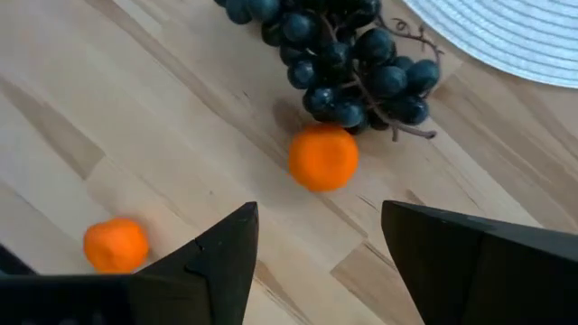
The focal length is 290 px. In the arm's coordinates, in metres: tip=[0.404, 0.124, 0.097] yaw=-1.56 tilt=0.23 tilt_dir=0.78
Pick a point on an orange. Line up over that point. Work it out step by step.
Orange: pixel (323, 153)
Spot straight below the gripper: (331, 174)
Error right in the image ≈ -0.005 m
Error up in the image ≈ 0.013 m
Image right, in the arm's axes = (cos(yaw), sin(yaw)) = (cos(-1.56), sin(-1.56)) = (0.011, -1.000)
Image up, in the arm's axes = (-sin(yaw), cos(yaw)) = (1.000, 0.011)
Move = error right · image right + error up · image up = -0.005 · (0.011, -1.000) + 0.013 · (1.000, 0.011) = (0.013, 0.005) m
Goal = tip + move = (0.404, 0.124) + (0.013, 0.005) = (0.417, 0.129) m
Distance to move = √(0.013² + 0.005²) = 0.014 m
Lined up before moving (within 0.02 m)? 0.014 < 0.02, so yes
